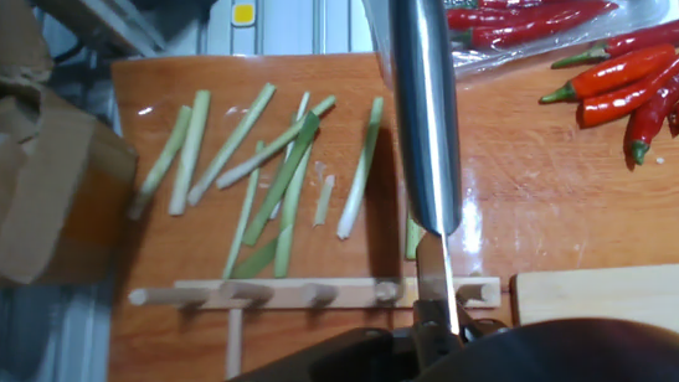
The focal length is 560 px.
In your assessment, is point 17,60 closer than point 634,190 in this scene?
Yes

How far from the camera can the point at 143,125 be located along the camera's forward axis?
0.415m

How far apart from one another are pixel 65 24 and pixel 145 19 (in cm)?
9.5

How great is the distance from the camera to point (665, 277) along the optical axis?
34.3 centimetres

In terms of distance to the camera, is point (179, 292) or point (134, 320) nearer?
point (179, 292)

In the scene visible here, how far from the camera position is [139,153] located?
0.413m

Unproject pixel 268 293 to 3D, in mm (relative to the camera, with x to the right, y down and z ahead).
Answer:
(-45, 64, 354)

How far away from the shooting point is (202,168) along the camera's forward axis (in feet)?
1.333

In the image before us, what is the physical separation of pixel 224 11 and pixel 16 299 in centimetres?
26.1

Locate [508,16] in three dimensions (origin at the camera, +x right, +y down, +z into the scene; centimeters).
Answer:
(11.5, -11.9, 38.1)

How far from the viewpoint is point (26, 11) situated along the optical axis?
28.9 centimetres

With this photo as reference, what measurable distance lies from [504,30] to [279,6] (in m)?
0.168

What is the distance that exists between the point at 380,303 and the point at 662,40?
10.04 inches

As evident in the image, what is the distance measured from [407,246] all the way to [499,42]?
15.1cm

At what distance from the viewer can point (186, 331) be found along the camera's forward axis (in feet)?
1.267

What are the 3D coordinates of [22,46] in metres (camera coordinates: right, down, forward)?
(-0.170, -0.078, 0.303)

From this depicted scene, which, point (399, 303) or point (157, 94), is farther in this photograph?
point (157, 94)

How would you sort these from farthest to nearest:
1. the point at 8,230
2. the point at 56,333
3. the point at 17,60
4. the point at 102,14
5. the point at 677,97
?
1. the point at 56,333
2. the point at 677,97
3. the point at 102,14
4. the point at 17,60
5. the point at 8,230

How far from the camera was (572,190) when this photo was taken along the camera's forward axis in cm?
37.5

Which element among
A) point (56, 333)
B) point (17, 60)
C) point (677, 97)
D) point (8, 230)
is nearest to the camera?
point (8, 230)

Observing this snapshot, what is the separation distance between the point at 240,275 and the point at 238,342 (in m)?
0.044

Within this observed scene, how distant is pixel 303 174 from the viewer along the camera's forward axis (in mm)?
395

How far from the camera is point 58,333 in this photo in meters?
0.398
